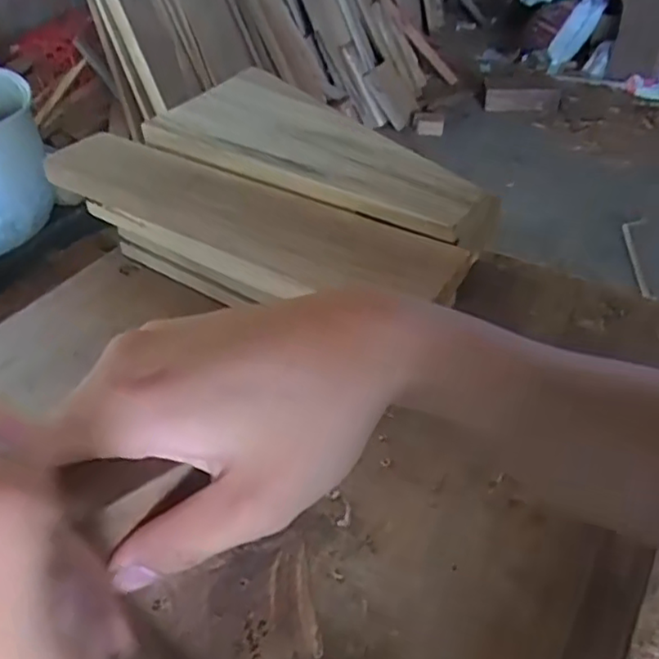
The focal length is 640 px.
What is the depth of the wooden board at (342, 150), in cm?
55.2
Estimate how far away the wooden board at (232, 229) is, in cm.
50.1
